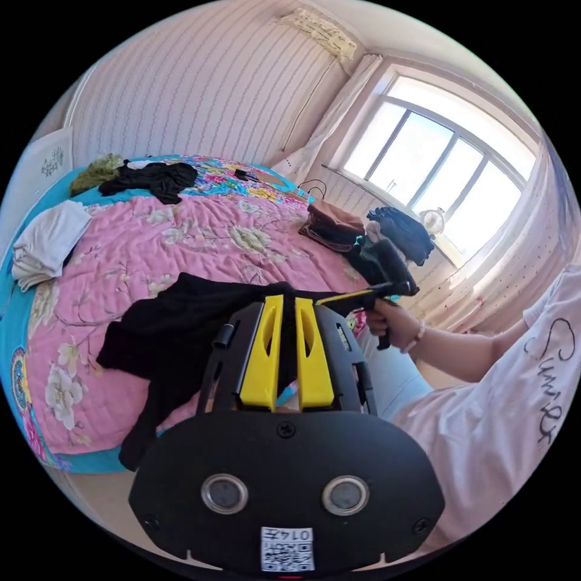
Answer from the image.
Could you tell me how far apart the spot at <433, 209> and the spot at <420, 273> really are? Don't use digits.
Eighty-one centimetres

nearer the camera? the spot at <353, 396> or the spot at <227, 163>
The spot at <353, 396>

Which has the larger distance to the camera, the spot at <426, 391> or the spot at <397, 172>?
The spot at <397, 172>

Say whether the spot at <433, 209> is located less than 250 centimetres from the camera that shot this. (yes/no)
Yes

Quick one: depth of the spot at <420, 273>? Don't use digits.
One hundred fifty-eight centimetres

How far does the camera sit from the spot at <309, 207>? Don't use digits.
Eighty-five centimetres

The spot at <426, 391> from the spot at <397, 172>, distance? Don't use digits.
Two hundred thirty-eight centimetres

